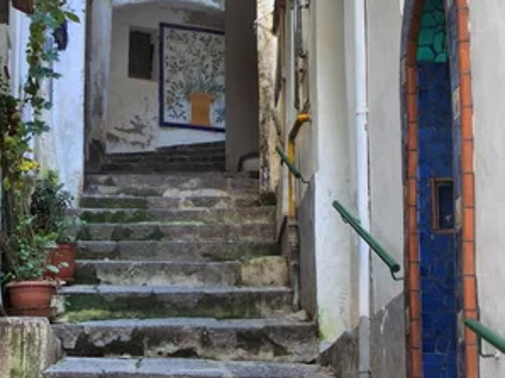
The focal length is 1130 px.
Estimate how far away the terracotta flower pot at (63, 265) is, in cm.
819.9
